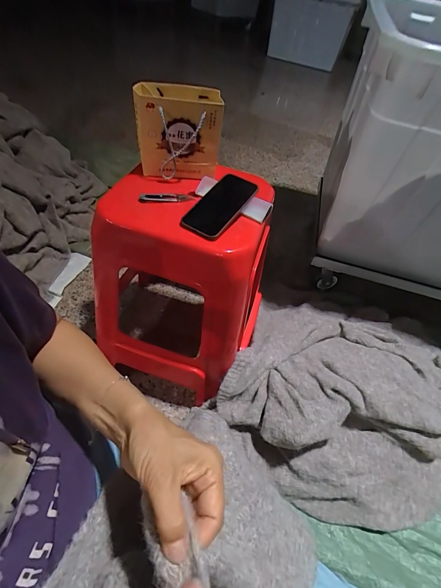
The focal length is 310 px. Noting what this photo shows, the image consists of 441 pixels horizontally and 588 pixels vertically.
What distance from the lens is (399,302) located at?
3.617 feet

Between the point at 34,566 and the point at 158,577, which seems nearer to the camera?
the point at 158,577

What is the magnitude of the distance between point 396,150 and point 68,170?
1.143m

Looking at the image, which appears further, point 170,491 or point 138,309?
point 138,309

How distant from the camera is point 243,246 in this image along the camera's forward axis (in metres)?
0.532

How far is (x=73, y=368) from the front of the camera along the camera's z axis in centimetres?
34.0

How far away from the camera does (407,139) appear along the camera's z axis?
706mm

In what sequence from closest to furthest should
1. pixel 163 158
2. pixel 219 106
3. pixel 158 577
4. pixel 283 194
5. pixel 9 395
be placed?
pixel 158 577 → pixel 9 395 → pixel 219 106 → pixel 163 158 → pixel 283 194

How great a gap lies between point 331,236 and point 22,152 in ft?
3.659

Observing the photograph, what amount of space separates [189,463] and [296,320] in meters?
0.703

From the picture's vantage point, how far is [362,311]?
3.517ft

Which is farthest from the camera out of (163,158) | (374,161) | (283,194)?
(283,194)

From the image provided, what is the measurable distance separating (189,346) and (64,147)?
966 millimetres

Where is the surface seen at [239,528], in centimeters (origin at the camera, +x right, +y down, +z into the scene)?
(2.0, 24.4, 32.1)

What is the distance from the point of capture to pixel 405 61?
20.59 inches

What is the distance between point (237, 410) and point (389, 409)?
12.99 inches

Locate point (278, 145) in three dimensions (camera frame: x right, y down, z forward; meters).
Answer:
(0.320, -0.824, 1.713)

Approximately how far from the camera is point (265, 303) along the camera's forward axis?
3.462 ft

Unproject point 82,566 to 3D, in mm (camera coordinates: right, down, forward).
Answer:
(-125, 248, 280)

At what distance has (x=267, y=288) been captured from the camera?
1.118 m

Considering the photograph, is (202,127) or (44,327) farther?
(202,127)

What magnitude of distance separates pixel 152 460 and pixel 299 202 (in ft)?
4.092

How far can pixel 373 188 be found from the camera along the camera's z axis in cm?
82.4
